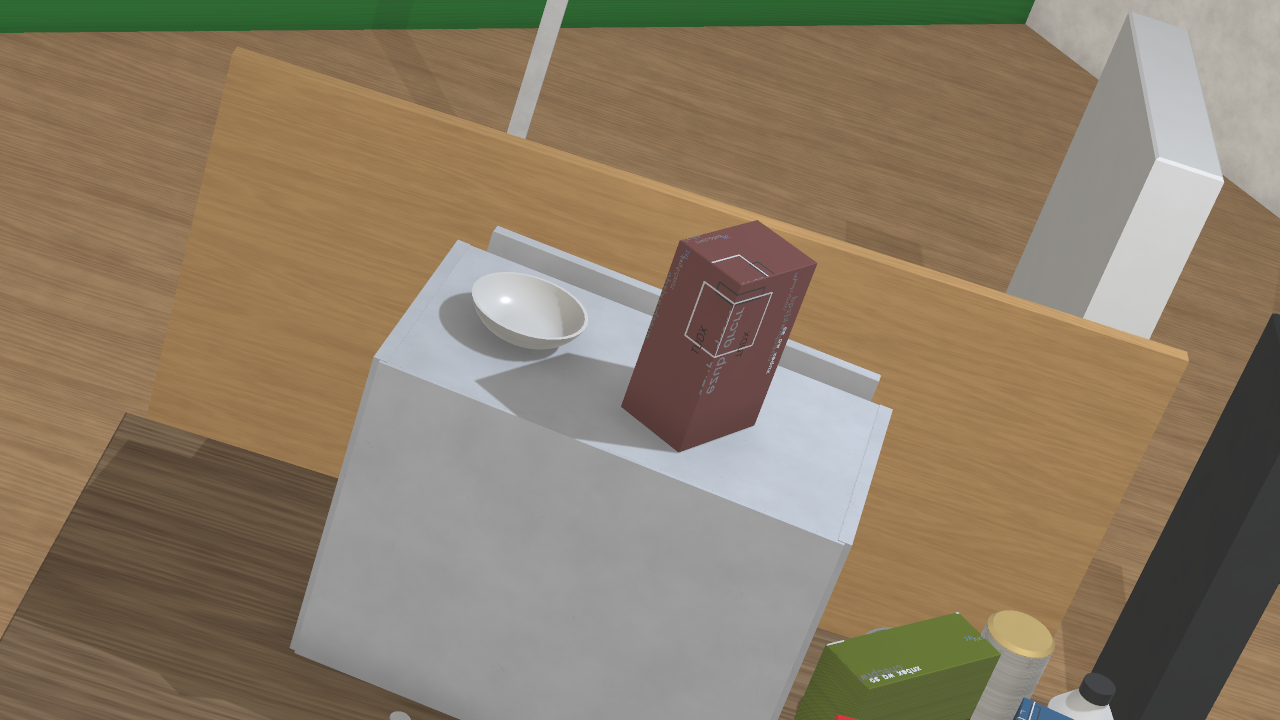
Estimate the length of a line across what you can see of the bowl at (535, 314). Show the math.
Actual span ≈ 9.9 cm
Edge pixels: (472, 293), (583, 330)
Span in pixels = √((583 - 472)² + (330 - 293)²) = 117 px
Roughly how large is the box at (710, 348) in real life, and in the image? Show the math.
Actual span ≈ 19.7 cm
Edge pixels: (672, 447), (760, 222)
Span in pixels = √((760 - 672)² + (447 - 222)²) = 242 px
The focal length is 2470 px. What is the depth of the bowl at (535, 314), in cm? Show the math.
Distance from the camera = focal length × actual span / span in pixels = 2470 × 9.9 / 117 = 209.0 cm
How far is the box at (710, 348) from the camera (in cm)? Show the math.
Distance from the camera = focal length × actual span / span in pixels = 2470 × 19.7 / 242 = 201.1 cm
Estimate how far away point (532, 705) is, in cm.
210.4
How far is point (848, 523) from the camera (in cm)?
198.9
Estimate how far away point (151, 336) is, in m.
3.708
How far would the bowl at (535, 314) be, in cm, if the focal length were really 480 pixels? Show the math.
Distance from the camera = focal length × actual span / span in pixels = 480 × 9.9 / 117 = 40.6 cm
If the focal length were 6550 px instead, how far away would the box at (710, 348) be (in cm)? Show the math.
Distance from the camera = focal length × actual span / span in pixels = 6550 × 19.7 / 242 = 533.2 cm
